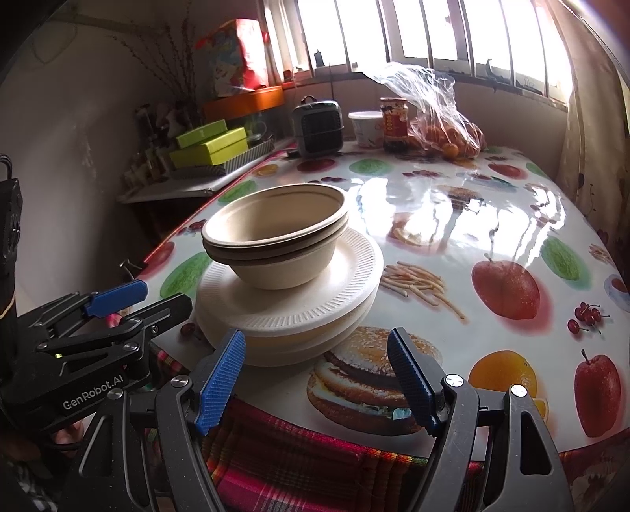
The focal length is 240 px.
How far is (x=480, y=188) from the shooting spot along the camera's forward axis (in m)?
0.33

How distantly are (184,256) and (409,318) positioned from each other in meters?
0.31

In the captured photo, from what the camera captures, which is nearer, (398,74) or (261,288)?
(261,288)

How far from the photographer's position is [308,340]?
0.16 metres

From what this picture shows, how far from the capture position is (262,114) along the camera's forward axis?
69.9 cm

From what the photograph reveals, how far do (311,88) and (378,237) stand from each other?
2.474 feet

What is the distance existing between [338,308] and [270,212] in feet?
0.46

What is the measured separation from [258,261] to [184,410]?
0.358ft

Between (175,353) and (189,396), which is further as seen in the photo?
(175,353)

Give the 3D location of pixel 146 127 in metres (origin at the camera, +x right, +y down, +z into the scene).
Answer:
(-0.814, -0.680, 0.814)

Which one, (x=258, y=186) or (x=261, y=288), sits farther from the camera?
(x=258, y=186)

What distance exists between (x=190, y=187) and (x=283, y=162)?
0.29 metres

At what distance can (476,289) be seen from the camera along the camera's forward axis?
0.627 feet

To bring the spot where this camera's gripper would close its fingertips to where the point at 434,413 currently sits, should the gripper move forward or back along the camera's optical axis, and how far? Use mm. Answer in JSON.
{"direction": "back", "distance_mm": 67}

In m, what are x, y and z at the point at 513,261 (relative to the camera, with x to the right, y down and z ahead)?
(0.223, -0.007, 0.204)

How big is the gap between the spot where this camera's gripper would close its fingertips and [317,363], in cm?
5.4

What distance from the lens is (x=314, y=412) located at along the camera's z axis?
14.4 cm

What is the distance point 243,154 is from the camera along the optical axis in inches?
24.53

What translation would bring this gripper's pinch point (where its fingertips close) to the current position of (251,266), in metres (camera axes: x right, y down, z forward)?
(-0.044, -0.038, 0.030)

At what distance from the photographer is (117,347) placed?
7.6 cm

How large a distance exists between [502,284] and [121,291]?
342mm

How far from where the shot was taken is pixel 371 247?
223 mm

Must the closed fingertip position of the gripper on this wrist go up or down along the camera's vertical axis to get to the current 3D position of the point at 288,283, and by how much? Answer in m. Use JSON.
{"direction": "up", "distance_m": 0.024}

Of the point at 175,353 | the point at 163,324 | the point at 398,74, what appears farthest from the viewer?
the point at 398,74

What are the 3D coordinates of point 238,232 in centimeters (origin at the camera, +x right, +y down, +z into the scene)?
(-7.7, -3.6, 23.4)

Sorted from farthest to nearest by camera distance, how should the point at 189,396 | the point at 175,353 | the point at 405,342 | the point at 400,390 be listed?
the point at 175,353, the point at 400,390, the point at 405,342, the point at 189,396

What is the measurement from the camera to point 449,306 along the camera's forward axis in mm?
186
